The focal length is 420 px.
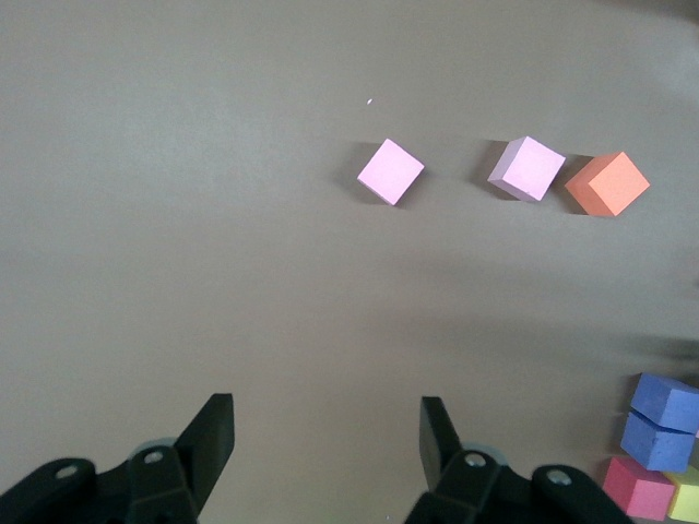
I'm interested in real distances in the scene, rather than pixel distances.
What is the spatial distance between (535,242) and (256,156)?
423 millimetres

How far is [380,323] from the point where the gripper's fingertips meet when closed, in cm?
47.3

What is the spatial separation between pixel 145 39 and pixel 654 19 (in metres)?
0.696

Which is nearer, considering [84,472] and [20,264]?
[84,472]

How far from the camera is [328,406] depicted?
652 mm

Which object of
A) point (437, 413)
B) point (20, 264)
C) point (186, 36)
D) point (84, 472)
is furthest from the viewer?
point (20, 264)

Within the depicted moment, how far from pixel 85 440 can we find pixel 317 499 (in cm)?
37.3

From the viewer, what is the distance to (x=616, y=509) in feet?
0.299

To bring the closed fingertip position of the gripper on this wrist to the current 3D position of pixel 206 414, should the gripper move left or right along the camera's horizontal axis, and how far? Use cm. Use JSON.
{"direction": "left", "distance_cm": 3.6}

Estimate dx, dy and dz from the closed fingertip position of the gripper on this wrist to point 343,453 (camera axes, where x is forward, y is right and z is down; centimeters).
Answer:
(50.1, -0.5, 23.2)

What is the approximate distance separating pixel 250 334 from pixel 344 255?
183 mm

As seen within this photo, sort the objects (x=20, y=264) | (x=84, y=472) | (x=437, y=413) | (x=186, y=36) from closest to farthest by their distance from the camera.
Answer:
(x=84, y=472) < (x=437, y=413) < (x=186, y=36) < (x=20, y=264)

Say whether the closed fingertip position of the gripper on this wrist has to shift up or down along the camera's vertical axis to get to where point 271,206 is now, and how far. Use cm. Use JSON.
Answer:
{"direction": "up", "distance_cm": 14.8}

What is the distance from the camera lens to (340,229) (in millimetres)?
611

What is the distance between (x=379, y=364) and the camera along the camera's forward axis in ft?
2.112

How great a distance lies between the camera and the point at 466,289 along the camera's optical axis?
2.067ft

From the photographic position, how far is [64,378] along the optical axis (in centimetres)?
63.5

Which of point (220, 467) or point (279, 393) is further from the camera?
point (279, 393)

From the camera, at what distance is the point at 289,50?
0.573m

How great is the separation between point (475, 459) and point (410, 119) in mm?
546

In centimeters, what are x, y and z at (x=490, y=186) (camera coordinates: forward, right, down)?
(60.8, 19.8, -11.6)

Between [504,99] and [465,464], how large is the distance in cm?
58.3

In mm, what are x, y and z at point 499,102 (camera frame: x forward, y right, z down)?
(590, 206, -231)

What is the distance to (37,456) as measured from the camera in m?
0.653

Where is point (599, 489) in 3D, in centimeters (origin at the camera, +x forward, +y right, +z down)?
(9.8, 5.7, 5.2)

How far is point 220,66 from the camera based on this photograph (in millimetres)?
573

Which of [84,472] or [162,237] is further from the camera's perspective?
[162,237]
